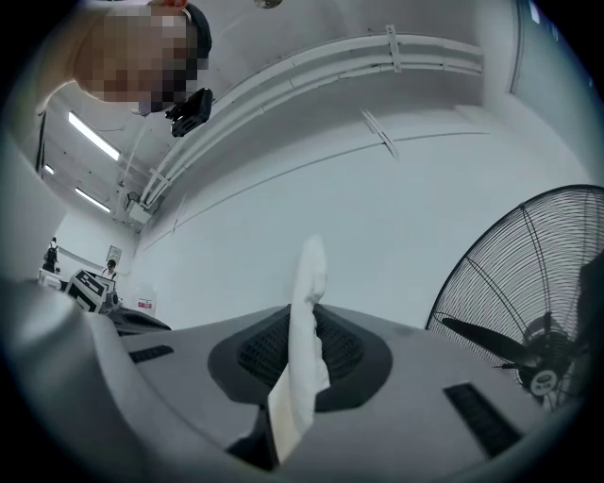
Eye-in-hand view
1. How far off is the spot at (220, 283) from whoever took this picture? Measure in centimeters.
80.5
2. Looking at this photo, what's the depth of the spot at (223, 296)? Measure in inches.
29.9
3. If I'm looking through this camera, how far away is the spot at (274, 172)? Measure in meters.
1.023
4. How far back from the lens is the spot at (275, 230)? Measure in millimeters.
784
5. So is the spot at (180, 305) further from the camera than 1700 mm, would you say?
Nope.
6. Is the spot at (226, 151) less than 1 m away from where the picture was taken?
Nope.
